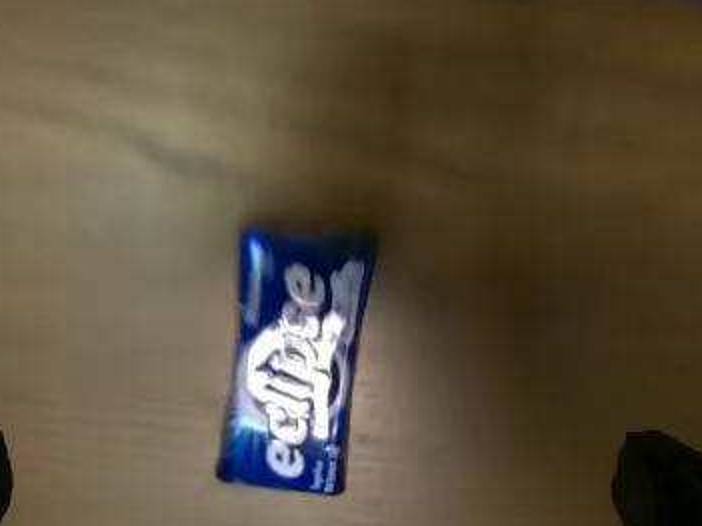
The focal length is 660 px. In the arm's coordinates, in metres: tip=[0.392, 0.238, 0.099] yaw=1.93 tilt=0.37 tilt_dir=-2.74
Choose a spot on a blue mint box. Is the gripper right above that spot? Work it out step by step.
Blue mint box: at (307, 273)
Going straight down, the gripper lands at: (327, 301)
Error right in the image ≈ -0.006 m
Error up in the image ≈ 0.007 m
Image right, in the arm's axes = (cos(yaw), sin(yaw)) = (cos(1.93), sin(1.93)) = (-0.352, 0.936)
Image up, in the arm's axes = (-sin(yaw), cos(yaw)) = (-0.936, -0.352)
Move = error right · image right + error up · image up = -0.006 · (-0.352, 0.936) + 0.007 · (-0.936, -0.352) = (-0.004, -0.008) m
Target = tip + move = (0.392, 0.238) + (-0.004, -0.008) = (0.388, 0.230) m
Length of the move = √((-0.004)² + (-0.008)²) = 0.009 m
Lined up (within 0.02 m)? 0.009 < 0.02, so yes
